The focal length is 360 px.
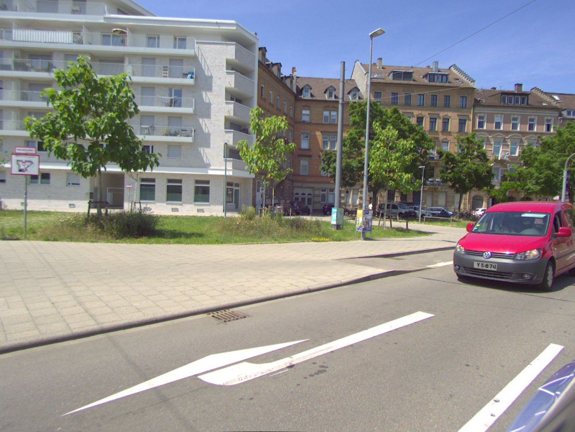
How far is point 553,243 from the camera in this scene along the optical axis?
7616mm

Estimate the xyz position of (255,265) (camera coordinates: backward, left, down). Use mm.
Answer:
(-8034, 729, 1081)

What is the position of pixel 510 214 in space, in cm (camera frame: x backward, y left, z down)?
(-944, -561, -5)

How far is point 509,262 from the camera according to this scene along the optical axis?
24.3 ft

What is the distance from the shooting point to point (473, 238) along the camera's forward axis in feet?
27.2

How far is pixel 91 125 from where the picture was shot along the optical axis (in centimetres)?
1111

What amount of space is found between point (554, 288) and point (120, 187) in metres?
36.7

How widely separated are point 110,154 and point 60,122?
1.81 metres

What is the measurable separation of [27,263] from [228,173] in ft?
95.2

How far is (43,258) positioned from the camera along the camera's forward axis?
7.35m

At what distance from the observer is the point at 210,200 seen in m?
35.9

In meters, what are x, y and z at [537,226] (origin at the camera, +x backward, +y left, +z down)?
(-8.87, -5.88, 0.24)

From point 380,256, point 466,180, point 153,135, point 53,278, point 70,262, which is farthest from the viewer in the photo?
point 466,180

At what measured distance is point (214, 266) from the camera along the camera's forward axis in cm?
771

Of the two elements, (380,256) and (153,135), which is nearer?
(380,256)

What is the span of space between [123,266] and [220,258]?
7.71ft

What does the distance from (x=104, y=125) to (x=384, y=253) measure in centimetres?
1014

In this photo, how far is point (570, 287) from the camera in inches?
306

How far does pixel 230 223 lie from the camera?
14.9m

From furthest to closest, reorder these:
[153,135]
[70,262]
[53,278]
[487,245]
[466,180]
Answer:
[466,180], [153,135], [487,245], [70,262], [53,278]

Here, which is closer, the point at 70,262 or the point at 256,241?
the point at 70,262

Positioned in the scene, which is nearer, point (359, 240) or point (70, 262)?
point (70, 262)

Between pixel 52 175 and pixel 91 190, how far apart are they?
392 centimetres
